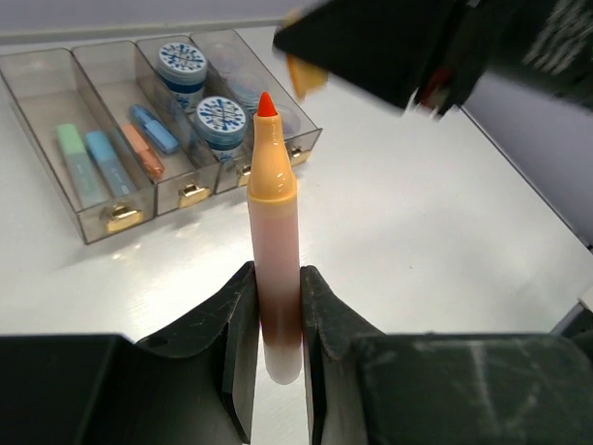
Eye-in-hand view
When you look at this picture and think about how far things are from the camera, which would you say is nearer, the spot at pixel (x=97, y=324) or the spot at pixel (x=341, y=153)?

The spot at pixel (x=97, y=324).

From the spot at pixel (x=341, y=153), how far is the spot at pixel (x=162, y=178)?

~27.6 cm.

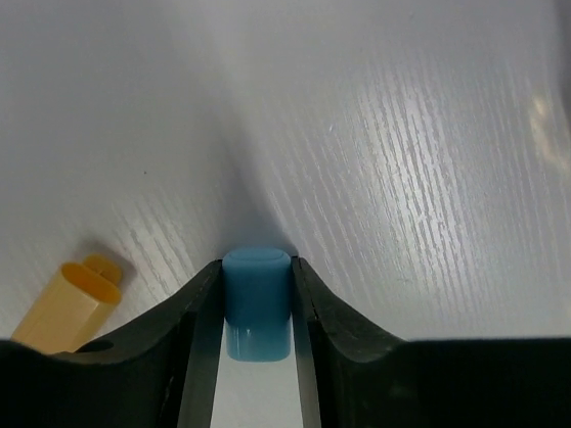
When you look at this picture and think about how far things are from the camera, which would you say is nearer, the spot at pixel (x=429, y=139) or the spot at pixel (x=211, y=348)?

The spot at pixel (x=211, y=348).

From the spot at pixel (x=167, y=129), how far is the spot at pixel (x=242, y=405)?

~11.8 cm.

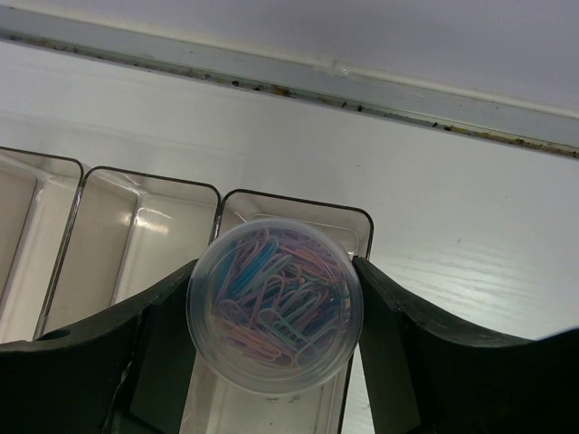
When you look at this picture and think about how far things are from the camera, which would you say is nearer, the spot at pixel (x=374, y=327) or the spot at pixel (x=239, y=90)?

The spot at pixel (x=374, y=327).

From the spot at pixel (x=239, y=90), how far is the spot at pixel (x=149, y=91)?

~6.8 cm.

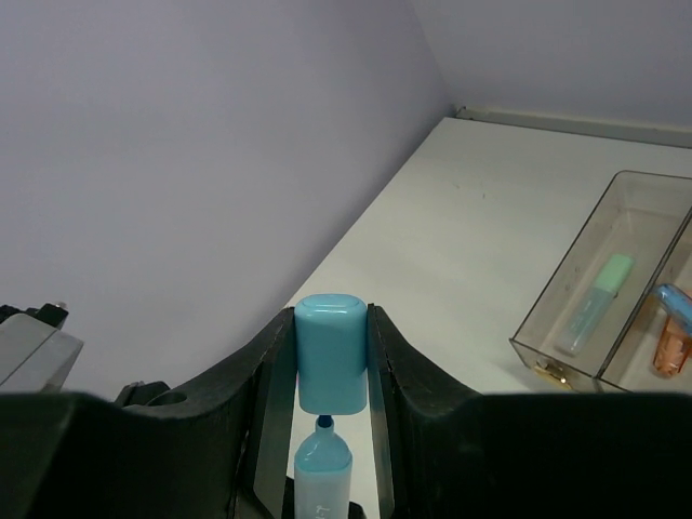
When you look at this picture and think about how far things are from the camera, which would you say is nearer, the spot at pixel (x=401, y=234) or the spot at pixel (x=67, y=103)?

The spot at pixel (x=67, y=103).

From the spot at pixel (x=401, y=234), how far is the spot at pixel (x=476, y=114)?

~28.5 cm.

